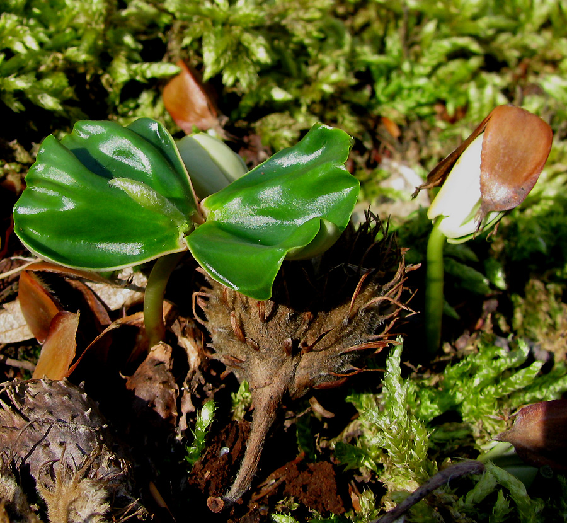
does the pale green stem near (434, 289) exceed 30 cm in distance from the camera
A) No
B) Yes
A) No
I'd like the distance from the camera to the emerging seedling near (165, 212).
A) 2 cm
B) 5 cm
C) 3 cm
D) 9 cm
D) 9 cm
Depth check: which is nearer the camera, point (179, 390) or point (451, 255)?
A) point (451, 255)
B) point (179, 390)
B) point (179, 390)
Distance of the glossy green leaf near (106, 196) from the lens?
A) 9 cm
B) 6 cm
A) 9 cm
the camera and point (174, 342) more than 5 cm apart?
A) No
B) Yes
B) Yes
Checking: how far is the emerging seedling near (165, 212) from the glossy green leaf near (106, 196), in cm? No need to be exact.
1 cm
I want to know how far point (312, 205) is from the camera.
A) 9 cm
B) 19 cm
A) 9 cm
